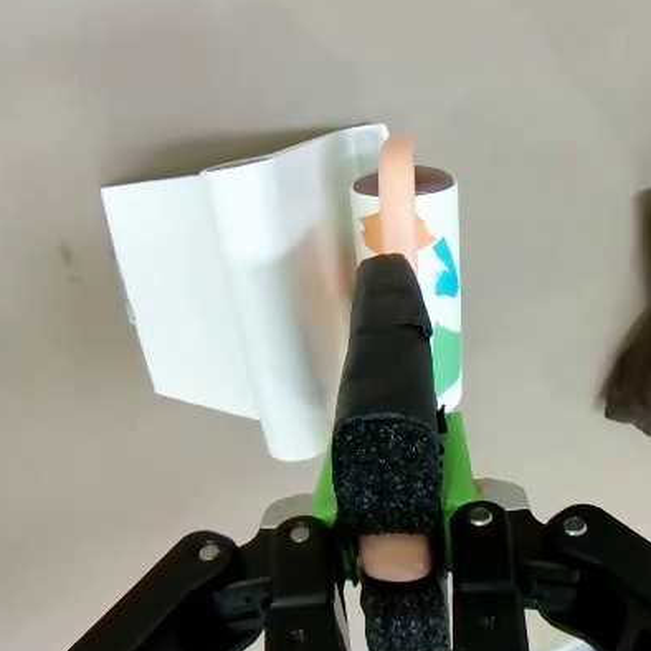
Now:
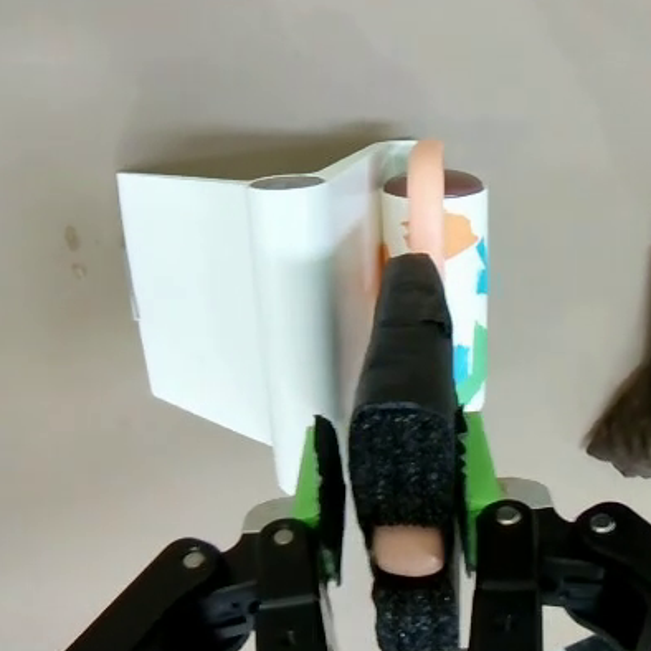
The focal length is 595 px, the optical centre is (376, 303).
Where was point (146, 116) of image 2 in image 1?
[120, 134]
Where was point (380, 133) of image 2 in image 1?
[338, 121]
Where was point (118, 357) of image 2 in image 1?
[121, 362]
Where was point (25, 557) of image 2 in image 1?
[56, 570]
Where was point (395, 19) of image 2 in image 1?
[337, 15]
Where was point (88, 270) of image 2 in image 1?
[84, 282]
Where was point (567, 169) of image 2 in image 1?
[528, 134]
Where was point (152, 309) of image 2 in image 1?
[146, 310]
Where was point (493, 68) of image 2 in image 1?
[438, 47]
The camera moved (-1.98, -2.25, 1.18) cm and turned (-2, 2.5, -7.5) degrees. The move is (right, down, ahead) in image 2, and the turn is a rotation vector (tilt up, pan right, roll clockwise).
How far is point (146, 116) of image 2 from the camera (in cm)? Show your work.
Match in image 1: (120, 134)
Lens distortion: too large to triangulate
Depth by eye ≈ 22.1 cm
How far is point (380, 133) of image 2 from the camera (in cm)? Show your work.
Match in image 1: (338, 121)
Lens distortion: small
Without the rotation = (338, 121) rotated by (2, -2.5, 7.5) degrees = (337, 92)
Shift in x = 337 − 380 = -43 px
Pixels from centre = 337 − 376 = -39 px
Depth = (focal length × move right − pixels from centre × move ahead) ÷ shift = (595 × (-1.98) − (-39) × 1.18) ÷ (-43) = (-1178.1 − (-46.02)) ÷ (-43) = -1132.08 ÷ (-43) = 26.3 cm
